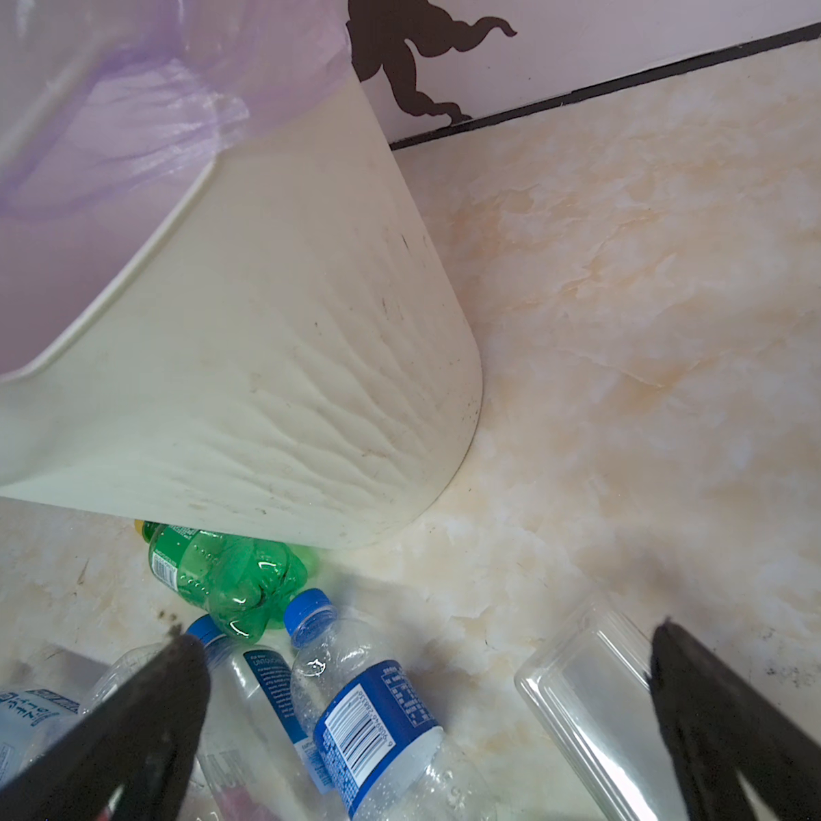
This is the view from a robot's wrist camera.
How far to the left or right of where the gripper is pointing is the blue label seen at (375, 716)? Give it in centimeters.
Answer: left 2.4 centimeters
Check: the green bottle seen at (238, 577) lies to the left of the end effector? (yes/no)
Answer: yes
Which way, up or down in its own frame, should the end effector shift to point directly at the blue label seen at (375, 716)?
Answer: down
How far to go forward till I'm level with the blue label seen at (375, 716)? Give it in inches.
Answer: ~3.0 inches
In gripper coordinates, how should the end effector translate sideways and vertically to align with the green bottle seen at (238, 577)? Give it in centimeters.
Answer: left 12.0 centimeters, then down 14.8 centimeters
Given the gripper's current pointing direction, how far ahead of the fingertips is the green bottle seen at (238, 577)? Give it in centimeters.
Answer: ~15.5 centimeters
